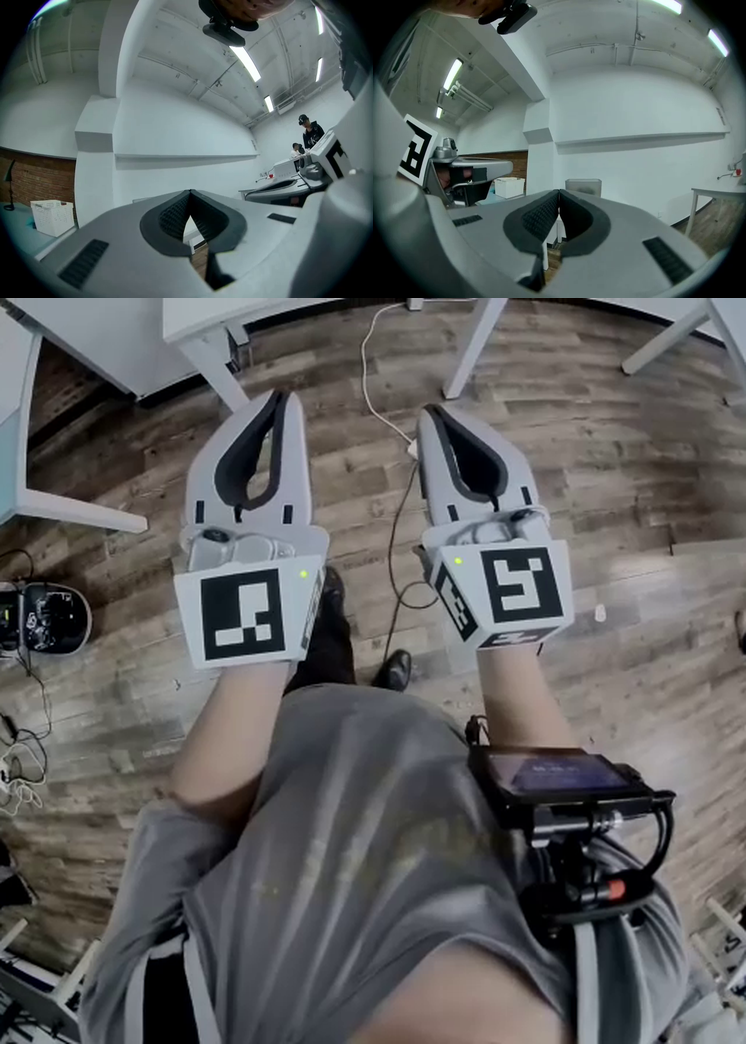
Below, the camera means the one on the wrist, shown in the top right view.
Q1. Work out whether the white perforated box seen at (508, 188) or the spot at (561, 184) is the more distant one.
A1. The spot at (561, 184).

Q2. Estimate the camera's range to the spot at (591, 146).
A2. 1148 mm.

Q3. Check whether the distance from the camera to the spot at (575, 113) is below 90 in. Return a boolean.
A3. True

